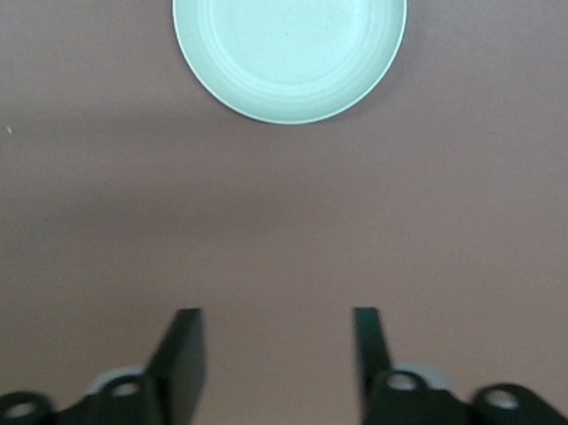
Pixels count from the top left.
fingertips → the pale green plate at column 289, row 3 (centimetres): 43
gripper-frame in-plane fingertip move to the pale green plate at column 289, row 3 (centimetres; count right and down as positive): [-1, -14]
